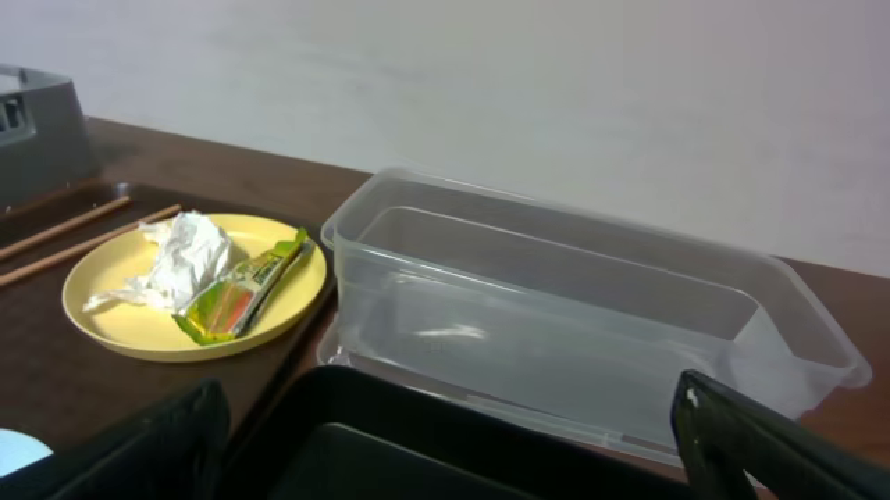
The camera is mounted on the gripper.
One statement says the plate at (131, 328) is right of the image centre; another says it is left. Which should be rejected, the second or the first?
the first

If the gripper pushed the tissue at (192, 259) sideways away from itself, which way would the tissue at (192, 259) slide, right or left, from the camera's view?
left

